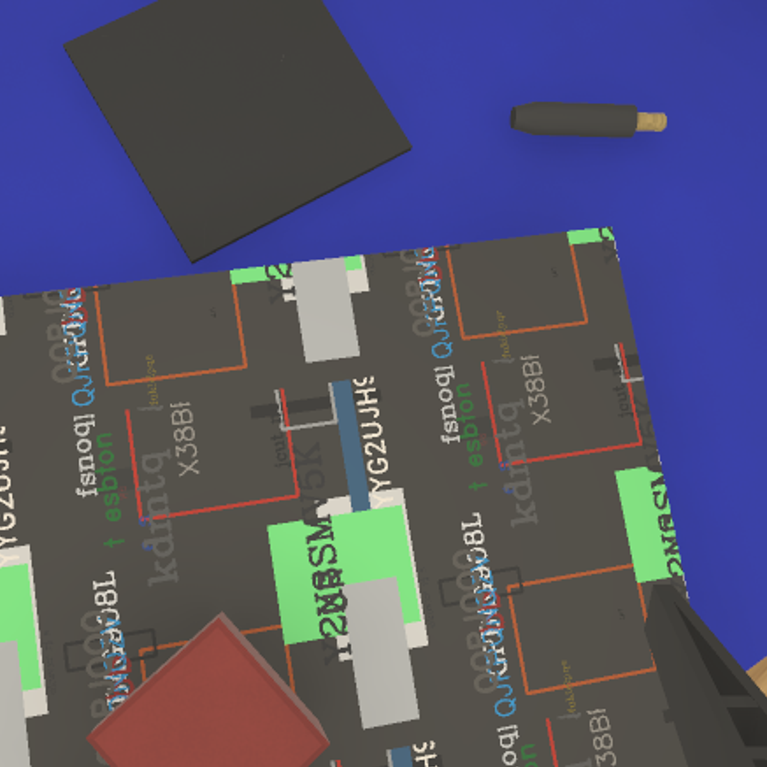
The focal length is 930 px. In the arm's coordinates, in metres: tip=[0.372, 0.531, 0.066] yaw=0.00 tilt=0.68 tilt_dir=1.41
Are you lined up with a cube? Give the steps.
Cube: pixel (209, 738)
Spot straight below the gripper: (274, 589)
Error right in the picture ~ -0.014 m
Error up in the picture ~ -0.030 m
Picture right, in the arm's axes = (cos(yaw), sin(yaw)) = (cos(0.00), sin(0.00)) = (1.000, 0.000)
Picture up, in the arm's axes = (-sin(yaw), cos(yaw)) = (0.000, 1.000)
Move = error right * picture right + error up * picture up = -0.014 * (1.000, 0.000) + (-0.030) * (0.000, 1.000) = (-0.014, -0.030) m
New position = tip + move = (0.372, 0.531) + (-0.014, -0.030) = (0.358, 0.501) m
Distance to move = sqrt((-0.014)**2 + (-0.030)**2) = 0.033 m
Lined up (within 0.02 m)? 0.033 >= 0.02, so no
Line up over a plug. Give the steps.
Plug: pixel (583, 120)
Spot straight below the gripper: (274, 589)
Error right in the picture ~ 0.092 m
Error up in the picture ~ 0.144 m
Picture right, in the arm's axes = (cos(yaw), sin(yaw)) = (cos(0.00), sin(0.00)) = (1.000, 0.000)
Picture up, in the arm's axes = (-sin(yaw), cos(yaw)) = (0.000, 1.000)
Move = error right * picture right + error up * picture up = 0.092 * (1.000, 0.000) + 0.144 * (0.000, 1.000) = (0.092, 0.144) m
New position = tip + move = (0.372, 0.531) + (0.092, 0.144) = (0.464, 0.675) m
Distance to move = sqrt(0.092**2 + 0.144**2) = 0.171 m
Lined up already (within 0.02 m)? 0.171 >= 0.02, so no
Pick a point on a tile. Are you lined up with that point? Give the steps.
Tile: pixel (236, 111)
Spot straight below the gripper: (274, 589)
Error right in the picture ~ -0.014 m
Error up in the picture ~ 0.142 m
Picture right, in the arm's axes = (cos(yaw), sin(yaw)) = (cos(0.00), sin(0.00)) = (1.000, 0.000)
Picture up, in the arm's axes = (-sin(yaw), cos(yaw)) = (0.000, 1.000)
Move = error right * picture right + error up * picture up = -0.014 * (1.000, 0.000) + 0.142 * (0.000, 1.000) = (-0.014, 0.142) m
New position = tip + move = (0.372, 0.531) + (-0.014, 0.142) = (0.358, 0.673) m
Distance to move = sqrt((-0.014)**2 + 0.142**2) = 0.143 m
Lined up (within 0.02 m)? 0.143 >= 0.02, so no
